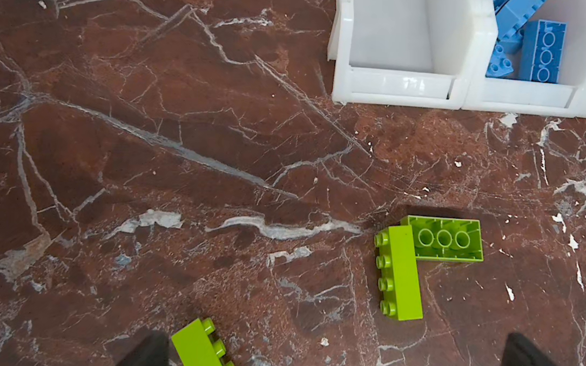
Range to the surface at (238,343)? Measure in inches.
~11.3 inches
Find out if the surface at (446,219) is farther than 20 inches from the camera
no
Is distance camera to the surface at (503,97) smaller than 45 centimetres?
yes
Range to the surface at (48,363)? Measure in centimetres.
~27.9 centimetres
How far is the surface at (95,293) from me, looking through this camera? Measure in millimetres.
~290 millimetres
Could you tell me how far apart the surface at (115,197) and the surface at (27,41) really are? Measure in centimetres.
~15.5 centimetres
